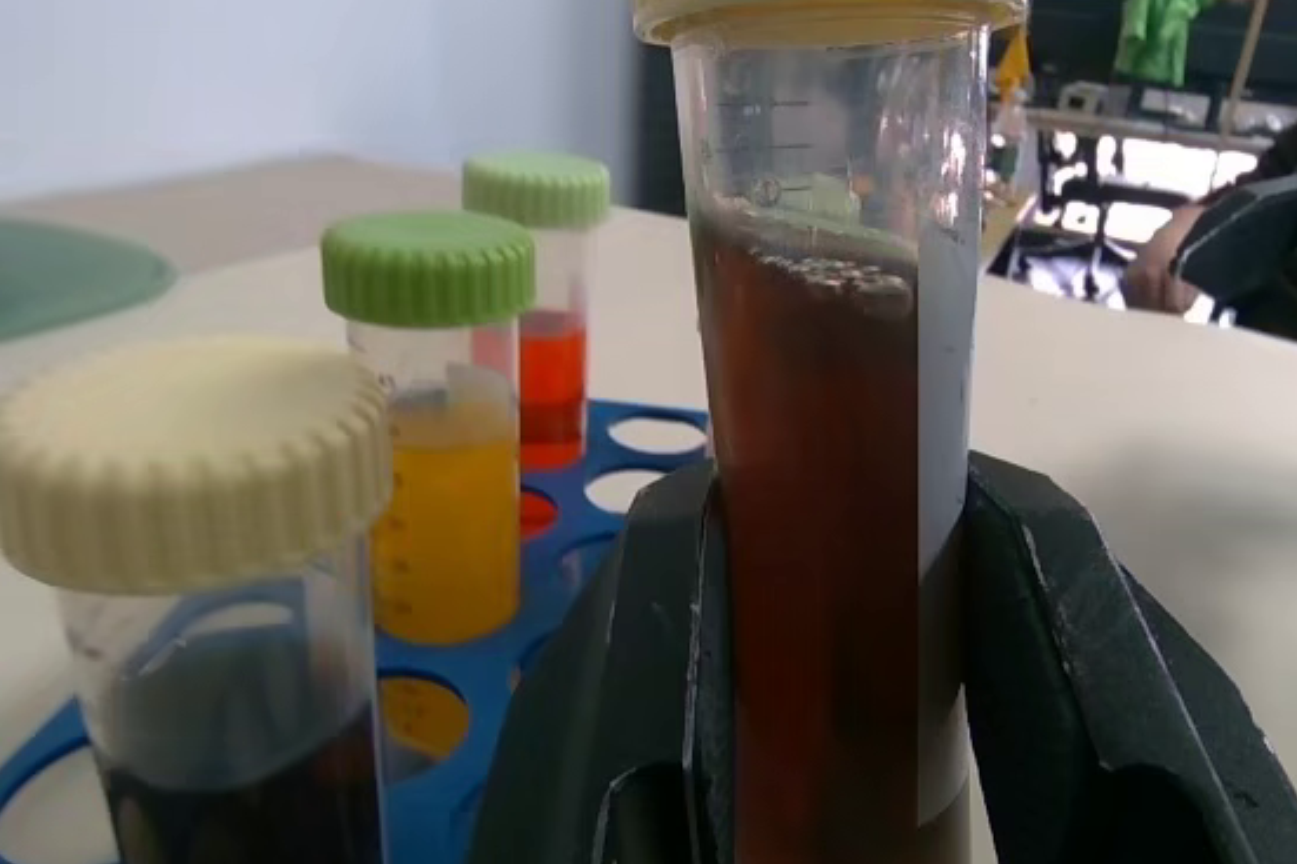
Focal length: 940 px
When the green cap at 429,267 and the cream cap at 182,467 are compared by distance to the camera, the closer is the cream cap.
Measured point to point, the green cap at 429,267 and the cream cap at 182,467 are 0.065 m apart.
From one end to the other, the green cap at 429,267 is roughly 0.032 m.
